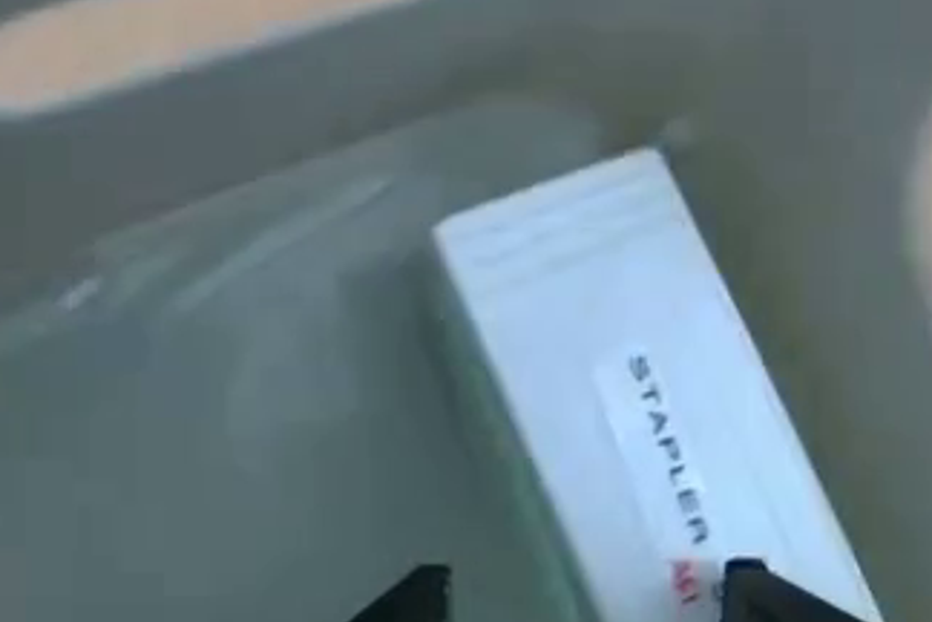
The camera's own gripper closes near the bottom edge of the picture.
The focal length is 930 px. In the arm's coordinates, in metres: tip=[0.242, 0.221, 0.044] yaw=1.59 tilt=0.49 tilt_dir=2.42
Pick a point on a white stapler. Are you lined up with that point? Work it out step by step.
White stapler: at (674, 525)
Going straight down, the gripper lands at: (579, 595)
Gap right in the image ≈ 0.011 m
Gap up in the image ≈ 0.008 m
Image right, in the arm's axes = (cos(yaw), sin(yaw)) = (cos(1.59), sin(1.59)) = (-0.019, 1.000)
Image up, in the arm's axes = (-sin(yaw), cos(yaw)) = (-1.000, -0.019)
Move = gap right × image right + gap up × image up = 0.011 × (-0.019, 1.000) + 0.008 × (-1.000, -0.019) = (-0.008, 0.011) m
Target = tip + move = (0.242, 0.221) + (-0.008, 0.011) = (0.234, 0.232) m
Distance to move = √((-0.008)² + 0.011²) = 0.014 m
Lined up (within 0.02 m)? 0.014 < 0.02, so yes
